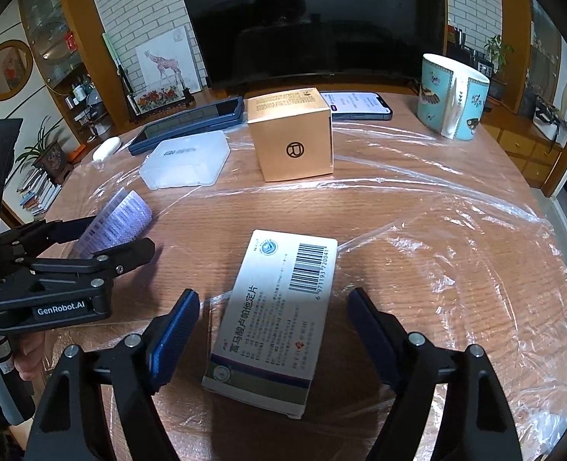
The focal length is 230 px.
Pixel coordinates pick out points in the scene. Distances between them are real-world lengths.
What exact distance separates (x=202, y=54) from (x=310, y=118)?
113.5 cm

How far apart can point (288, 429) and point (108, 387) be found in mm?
125

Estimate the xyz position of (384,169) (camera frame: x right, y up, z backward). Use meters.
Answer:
(0.086, 0.052, -0.180)

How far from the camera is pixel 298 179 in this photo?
0.184m

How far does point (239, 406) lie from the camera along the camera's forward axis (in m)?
0.096

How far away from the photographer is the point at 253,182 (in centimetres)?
18.9

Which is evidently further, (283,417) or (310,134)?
(310,134)

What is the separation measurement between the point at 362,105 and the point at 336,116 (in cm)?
4.3

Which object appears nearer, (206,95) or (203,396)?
(203,396)

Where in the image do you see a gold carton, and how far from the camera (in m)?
[292,130], 0.150 m

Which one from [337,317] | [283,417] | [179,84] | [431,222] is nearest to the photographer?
[283,417]

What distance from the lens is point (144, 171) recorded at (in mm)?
194

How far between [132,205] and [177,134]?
13.3 cm

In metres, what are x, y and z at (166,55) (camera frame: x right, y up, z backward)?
(-0.761, 1.171, -1.084)

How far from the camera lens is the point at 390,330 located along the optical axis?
3.01 inches

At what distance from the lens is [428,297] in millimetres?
115

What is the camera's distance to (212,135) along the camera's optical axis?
0.202 metres

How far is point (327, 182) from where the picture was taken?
17.8 centimetres

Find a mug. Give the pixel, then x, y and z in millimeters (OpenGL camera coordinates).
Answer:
[454, 96], at (172, 134, -158)

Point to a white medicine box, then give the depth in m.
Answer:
(275,320), 0.106 m
